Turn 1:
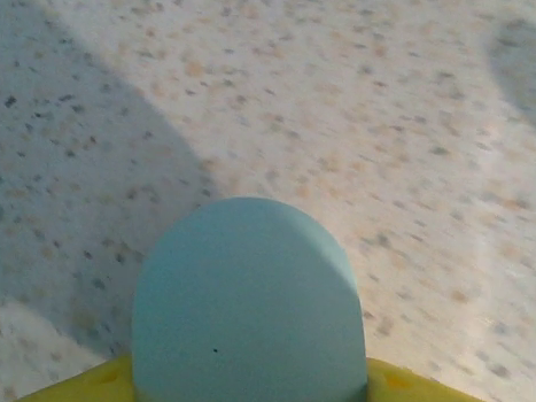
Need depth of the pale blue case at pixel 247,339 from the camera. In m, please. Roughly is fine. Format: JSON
{"estimate_m": 0.07}
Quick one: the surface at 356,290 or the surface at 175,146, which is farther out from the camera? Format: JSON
{"estimate": "surface at 175,146"}
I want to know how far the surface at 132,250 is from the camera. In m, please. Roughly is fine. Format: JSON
{"estimate_m": 0.10}
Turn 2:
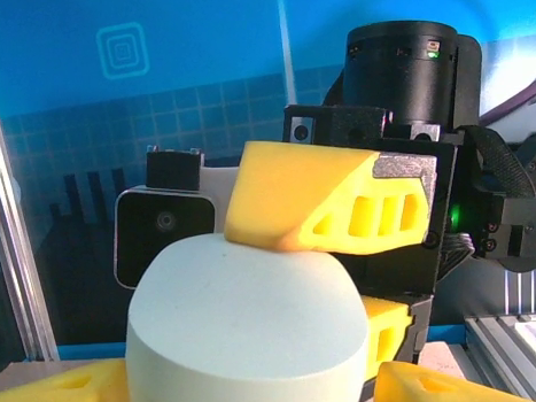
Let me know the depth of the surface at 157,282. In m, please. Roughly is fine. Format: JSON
{"estimate_m": 0.08}
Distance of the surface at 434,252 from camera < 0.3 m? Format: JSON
{"estimate": true}
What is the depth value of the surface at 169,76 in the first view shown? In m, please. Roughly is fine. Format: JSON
{"estimate_m": 0.11}
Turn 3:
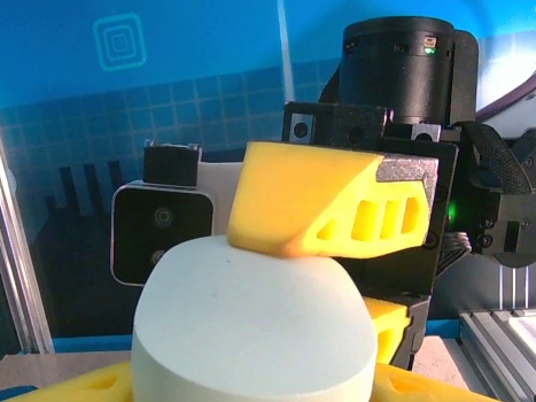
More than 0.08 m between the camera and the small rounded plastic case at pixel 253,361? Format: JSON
{"estimate": false}
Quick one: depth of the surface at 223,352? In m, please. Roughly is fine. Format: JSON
{"estimate_m": 0.06}
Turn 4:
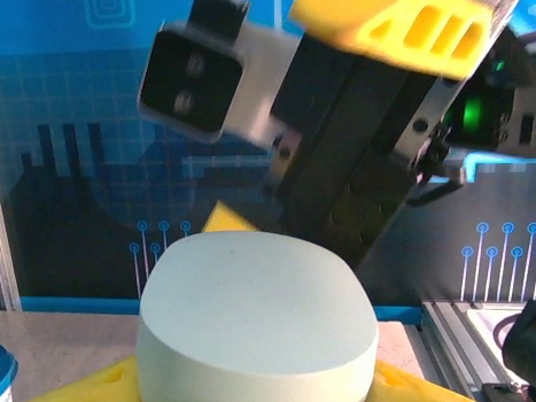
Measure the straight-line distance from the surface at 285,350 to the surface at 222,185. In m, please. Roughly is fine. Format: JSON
{"estimate_m": 0.65}
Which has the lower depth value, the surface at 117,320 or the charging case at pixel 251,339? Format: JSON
{"estimate": "charging case at pixel 251,339"}
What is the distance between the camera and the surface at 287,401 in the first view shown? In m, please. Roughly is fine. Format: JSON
{"estimate_m": 0.07}
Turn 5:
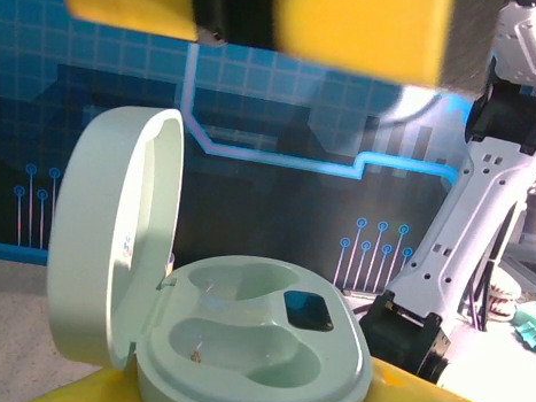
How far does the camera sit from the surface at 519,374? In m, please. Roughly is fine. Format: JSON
{"estimate_m": 0.63}
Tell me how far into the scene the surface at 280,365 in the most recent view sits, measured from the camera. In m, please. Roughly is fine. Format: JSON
{"estimate_m": 0.07}
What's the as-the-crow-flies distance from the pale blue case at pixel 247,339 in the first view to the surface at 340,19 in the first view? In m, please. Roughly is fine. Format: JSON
{"estimate_m": 0.08}
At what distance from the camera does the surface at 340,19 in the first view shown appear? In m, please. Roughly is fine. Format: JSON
{"estimate_m": 0.11}
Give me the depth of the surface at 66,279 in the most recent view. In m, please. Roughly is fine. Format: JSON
{"estimate_m": 0.06}
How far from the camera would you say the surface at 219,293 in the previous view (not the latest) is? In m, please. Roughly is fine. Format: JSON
{"estimate_m": 0.07}
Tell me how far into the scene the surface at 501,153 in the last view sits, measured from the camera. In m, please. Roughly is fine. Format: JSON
{"estimate_m": 0.44}
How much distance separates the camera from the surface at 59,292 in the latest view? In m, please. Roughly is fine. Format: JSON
{"estimate_m": 0.06}
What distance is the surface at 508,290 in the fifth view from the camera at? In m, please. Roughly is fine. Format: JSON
{"estimate_m": 0.76}
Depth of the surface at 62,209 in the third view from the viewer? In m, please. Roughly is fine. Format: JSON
{"estimate_m": 0.73}
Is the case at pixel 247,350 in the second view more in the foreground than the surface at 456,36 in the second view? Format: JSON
{"estimate": true}
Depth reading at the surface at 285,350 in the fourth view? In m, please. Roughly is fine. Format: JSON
{"estimate_m": 0.06}
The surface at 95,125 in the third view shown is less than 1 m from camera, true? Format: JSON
{"estimate": true}
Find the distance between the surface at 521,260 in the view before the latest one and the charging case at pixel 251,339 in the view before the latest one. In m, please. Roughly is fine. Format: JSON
{"estimate_m": 0.75}
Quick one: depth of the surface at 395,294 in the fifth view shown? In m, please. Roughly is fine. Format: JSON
{"estimate_m": 0.43}
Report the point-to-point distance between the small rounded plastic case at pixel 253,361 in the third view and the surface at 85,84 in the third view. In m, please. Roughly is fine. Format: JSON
{"estimate_m": 0.71}
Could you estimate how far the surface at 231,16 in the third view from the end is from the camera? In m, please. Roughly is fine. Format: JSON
{"estimate_m": 0.65}
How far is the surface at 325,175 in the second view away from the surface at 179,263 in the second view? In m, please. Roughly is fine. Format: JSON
{"estimate_m": 0.04}
